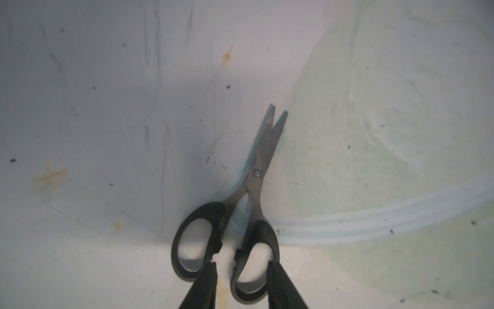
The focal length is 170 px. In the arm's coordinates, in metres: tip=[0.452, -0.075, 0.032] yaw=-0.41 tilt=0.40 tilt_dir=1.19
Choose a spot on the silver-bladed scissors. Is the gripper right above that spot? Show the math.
Silver-bladed scissors: pixel (215, 211)
Where the gripper would land: (242, 244)
Error right in the image ≈ -0.018 m
Error up in the image ≈ 0.021 m
Image right, in the arm's axes = (cos(yaw), sin(yaw)) = (cos(-0.41), sin(-0.41)) = (0.917, -0.399)
Image up, in the arm's axes = (-sin(yaw), cos(yaw)) = (0.399, 0.917)
Move = error right × image right + error up × image up = -0.018 × (0.917, -0.399) + 0.021 × (0.399, 0.917) = (-0.008, 0.026) m
Target = tip + move = (0.452, -0.075) + (-0.008, 0.026) = (0.444, -0.049) m
Distance to move = √((-0.008)² + 0.026²) = 0.027 m
Lined up (within 0.02 m)? 0.027 ≥ 0.02, so no
